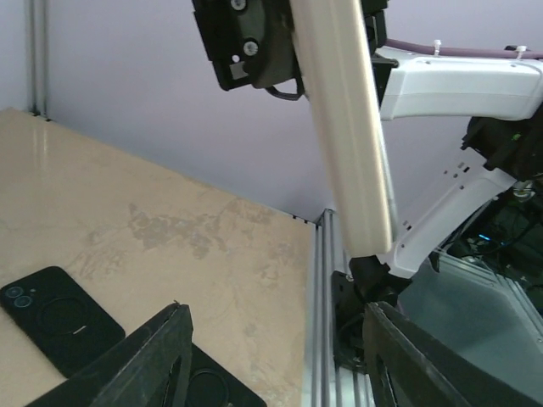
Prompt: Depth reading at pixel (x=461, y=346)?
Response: 63.5 centimeters

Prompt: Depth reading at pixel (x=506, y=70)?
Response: 30.9 centimeters

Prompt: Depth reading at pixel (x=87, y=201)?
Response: 57.4 centimeters

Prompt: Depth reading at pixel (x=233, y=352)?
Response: 45.4 centimeters

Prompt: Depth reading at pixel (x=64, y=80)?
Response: 73.2 centimeters

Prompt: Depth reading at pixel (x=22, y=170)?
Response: 57.3 centimeters

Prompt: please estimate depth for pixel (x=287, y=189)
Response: 82.6 centimeters

